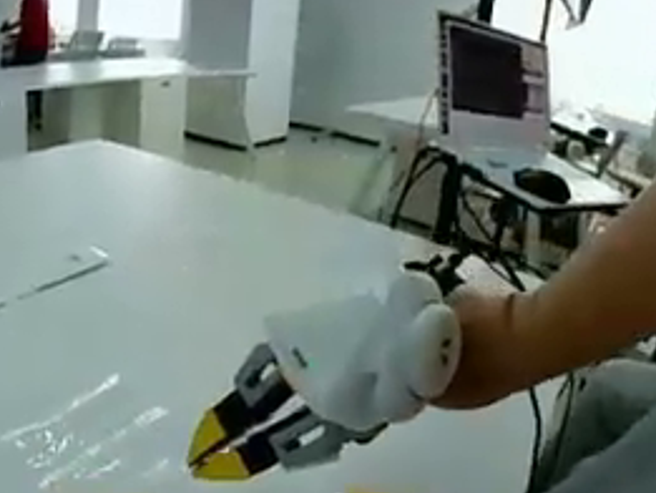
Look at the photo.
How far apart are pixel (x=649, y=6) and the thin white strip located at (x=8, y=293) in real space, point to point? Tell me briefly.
The distance of pixel (x=649, y=6) from the thin white strip located at (x=8, y=293) is about 4.769 m.
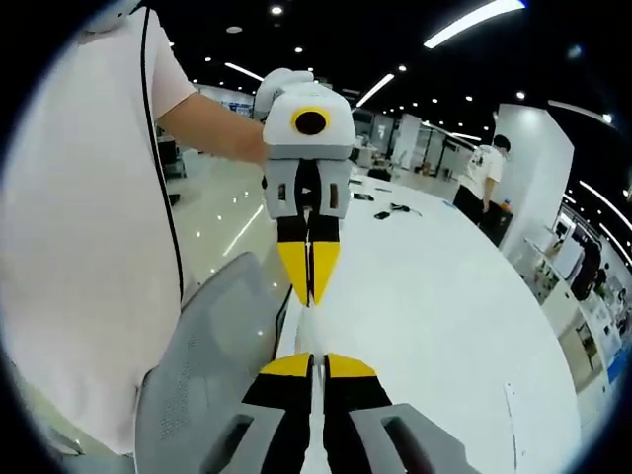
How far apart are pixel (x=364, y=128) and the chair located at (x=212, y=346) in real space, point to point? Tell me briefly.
The distance of pixel (x=364, y=128) from the chair located at (x=212, y=346) is about 7.116 m.
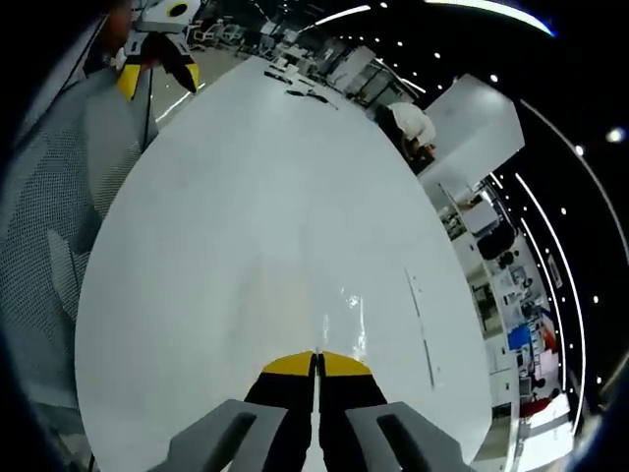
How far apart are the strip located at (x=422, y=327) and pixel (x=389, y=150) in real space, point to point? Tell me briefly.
The distance of the strip located at (x=422, y=327) from pixel (x=389, y=150) is about 1.066 m.
